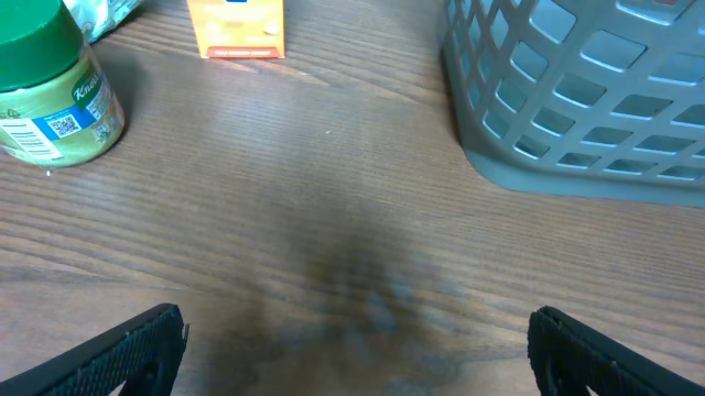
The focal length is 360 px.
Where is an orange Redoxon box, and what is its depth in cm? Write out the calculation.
Position in the image: (238, 25)
Opposite edges: (195, 29), (283, 29)
Apparent size = 283 - 195 = 88 px
Physical size ≈ 6.5 cm
Depth = focal length * physical size / apparent size = 360 * 6.5 / 88 = 26.6 cm
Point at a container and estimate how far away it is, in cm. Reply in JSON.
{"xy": [576, 72], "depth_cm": 17.3}
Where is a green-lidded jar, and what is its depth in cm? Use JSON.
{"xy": [62, 119], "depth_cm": 19.1}
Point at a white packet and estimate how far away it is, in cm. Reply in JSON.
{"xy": [94, 17], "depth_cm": 27.3}
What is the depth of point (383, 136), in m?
0.269
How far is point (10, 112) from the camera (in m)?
0.177
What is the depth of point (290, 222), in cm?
21.9
